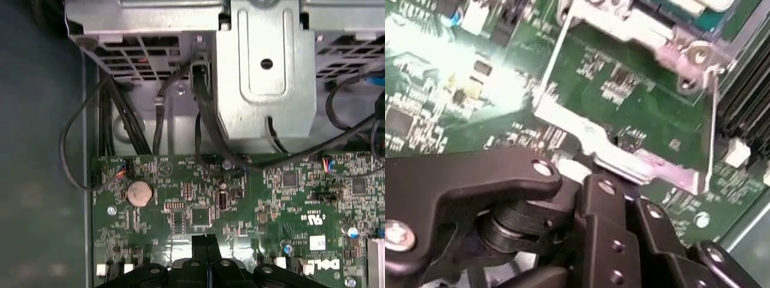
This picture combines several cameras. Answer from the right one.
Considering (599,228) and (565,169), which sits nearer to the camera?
(599,228)

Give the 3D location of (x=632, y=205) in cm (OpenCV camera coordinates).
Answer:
(1.7, 1.9, 13.4)

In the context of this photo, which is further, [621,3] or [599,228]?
[621,3]

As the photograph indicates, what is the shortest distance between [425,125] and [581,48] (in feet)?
0.246

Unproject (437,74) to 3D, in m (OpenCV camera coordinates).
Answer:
(-0.057, -0.029, 0.181)

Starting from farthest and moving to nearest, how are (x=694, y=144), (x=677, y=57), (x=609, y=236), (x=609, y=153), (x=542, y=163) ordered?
(x=694, y=144), (x=677, y=57), (x=609, y=153), (x=542, y=163), (x=609, y=236)

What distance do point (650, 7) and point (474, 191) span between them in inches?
4.21

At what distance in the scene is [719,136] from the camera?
0.586 ft

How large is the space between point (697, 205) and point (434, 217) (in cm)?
15.6

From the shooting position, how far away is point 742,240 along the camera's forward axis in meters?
0.207

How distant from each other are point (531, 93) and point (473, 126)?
0.098 ft

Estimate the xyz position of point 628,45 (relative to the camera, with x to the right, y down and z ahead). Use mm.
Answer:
(20, -38, 177)

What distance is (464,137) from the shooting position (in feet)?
0.632

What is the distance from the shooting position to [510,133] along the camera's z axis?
0.630ft

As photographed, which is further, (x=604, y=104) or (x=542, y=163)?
(x=604, y=104)

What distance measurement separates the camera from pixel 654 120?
19.0 centimetres

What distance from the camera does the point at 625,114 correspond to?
0.620ft

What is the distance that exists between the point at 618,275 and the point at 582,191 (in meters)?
0.038

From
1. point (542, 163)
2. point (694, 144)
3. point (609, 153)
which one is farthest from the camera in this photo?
point (694, 144)

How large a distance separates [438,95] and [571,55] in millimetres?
58

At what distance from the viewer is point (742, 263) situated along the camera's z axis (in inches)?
7.83

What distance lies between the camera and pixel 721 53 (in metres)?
0.175

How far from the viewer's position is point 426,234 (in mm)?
73
